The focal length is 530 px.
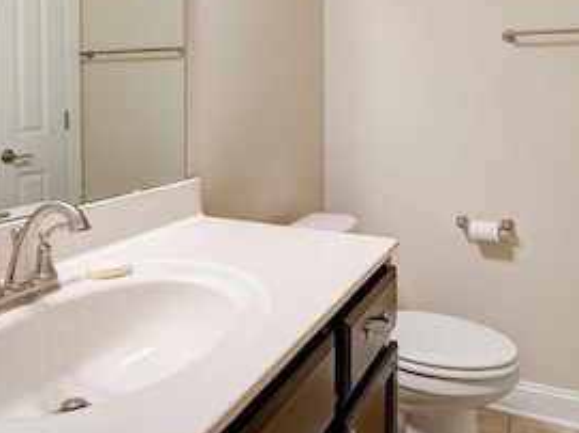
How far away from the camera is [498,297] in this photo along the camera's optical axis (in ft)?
6.54

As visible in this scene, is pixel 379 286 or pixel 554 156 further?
pixel 554 156

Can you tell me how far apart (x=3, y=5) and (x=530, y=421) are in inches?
81.6

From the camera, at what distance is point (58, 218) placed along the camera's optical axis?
101 centimetres

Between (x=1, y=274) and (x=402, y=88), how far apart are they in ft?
4.95

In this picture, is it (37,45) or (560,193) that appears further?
(560,193)

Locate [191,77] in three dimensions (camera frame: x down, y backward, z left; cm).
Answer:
(-38, -134, 26)

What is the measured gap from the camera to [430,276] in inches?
82.1

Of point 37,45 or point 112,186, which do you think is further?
point 112,186

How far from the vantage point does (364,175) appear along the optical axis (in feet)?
6.96

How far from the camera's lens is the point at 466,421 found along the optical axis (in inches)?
63.6

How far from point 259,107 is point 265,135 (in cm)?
10

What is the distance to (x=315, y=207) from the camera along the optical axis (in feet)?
7.01

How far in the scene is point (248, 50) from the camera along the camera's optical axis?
157 cm

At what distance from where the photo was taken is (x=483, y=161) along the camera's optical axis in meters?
1.90

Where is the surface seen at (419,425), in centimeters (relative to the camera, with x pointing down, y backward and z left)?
(57, -165, -37)

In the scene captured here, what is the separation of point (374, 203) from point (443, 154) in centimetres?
34

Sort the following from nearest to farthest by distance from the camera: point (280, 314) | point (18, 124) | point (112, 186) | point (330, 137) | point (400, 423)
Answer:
point (280, 314), point (18, 124), point (112, 186), point (400, 423), point (330, 137)

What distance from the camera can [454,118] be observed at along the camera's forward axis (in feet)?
6.26

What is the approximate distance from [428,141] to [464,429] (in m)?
0.94

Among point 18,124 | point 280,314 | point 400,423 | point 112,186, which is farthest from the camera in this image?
point 400,423

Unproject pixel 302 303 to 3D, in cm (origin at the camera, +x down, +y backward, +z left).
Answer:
(12, -85, -2)

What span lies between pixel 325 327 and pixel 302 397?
0.42 feet
